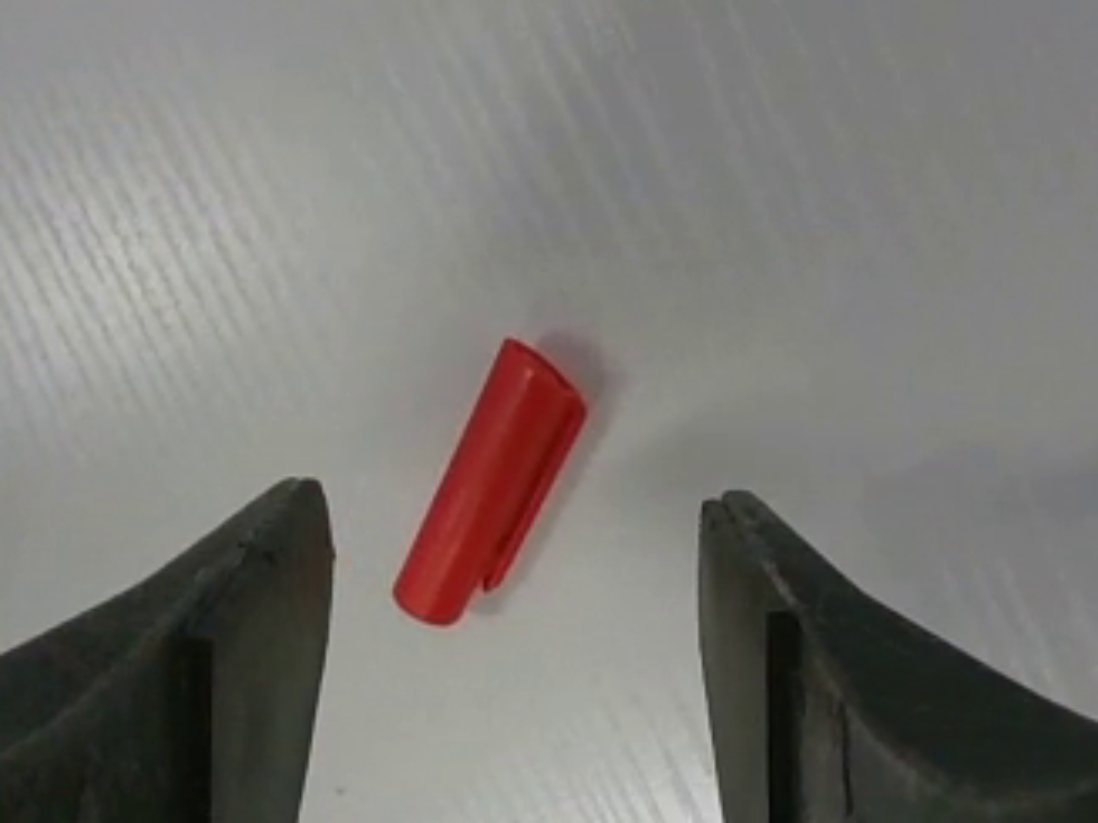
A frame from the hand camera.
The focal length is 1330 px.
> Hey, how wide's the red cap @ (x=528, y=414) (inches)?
In reality, the red cap @ (x=528, y=414) is 0.5 inches wide.
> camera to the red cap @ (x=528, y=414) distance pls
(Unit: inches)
The red cap @ (x=528, y=414) appears at a camera distance of 7.2 inches.
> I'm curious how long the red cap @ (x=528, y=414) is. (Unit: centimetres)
Based on the photo, the length of the red cap @ (x=528, y=414) is estimated at 4.1 centimetres.
